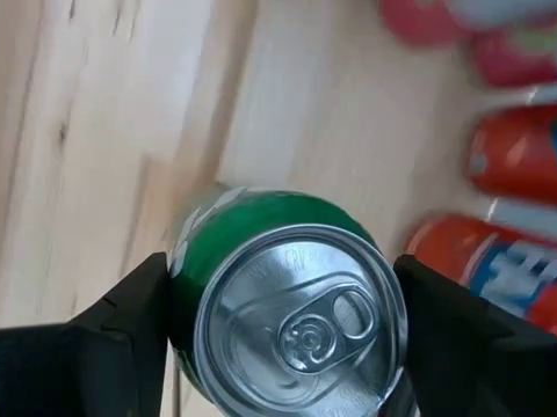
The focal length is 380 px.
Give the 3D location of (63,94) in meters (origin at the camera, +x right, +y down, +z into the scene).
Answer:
(-0.138, -0.073, 0.229)

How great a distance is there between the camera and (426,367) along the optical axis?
8.0 centimetres

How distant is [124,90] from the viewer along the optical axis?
239 mm

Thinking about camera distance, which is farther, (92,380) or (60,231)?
(60,231)

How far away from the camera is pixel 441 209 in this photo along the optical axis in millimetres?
268

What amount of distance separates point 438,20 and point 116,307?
20.1 cm

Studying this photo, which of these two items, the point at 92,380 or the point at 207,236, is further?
the point at 207,236

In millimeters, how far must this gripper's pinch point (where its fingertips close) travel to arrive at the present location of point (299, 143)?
138

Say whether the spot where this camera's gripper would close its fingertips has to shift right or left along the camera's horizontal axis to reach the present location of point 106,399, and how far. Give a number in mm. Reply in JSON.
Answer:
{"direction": "left", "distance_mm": 25}

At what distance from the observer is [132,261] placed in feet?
0.86

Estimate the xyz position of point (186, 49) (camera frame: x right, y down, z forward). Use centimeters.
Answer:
(-6.2, -10.6, 24.5)

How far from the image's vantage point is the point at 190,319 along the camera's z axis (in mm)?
78

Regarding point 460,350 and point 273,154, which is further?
point 273,154

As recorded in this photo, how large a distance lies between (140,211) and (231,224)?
7.48 inches

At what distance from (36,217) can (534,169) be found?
0.988 ft

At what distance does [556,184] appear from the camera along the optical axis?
0.663 feet

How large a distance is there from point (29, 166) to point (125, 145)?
6.2 centimetres

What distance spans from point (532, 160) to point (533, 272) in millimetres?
70

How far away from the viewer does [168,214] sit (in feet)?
0.86

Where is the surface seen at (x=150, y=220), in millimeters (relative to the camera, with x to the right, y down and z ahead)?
(-91, 9, 260)

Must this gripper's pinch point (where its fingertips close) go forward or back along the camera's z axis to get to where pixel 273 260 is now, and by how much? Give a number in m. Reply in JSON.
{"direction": "back", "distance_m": 0.028}

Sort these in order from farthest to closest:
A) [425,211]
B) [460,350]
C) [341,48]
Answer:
[425,211] → [341,48] → [460,350]

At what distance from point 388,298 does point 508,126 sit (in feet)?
0.64

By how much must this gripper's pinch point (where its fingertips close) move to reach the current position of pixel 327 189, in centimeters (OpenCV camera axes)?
(2.9, -3.1, 13.5)

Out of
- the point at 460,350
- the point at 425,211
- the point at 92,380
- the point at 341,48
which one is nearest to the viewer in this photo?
the point at 92,380

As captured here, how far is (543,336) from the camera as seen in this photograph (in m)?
0.07

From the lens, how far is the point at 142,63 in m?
0.24
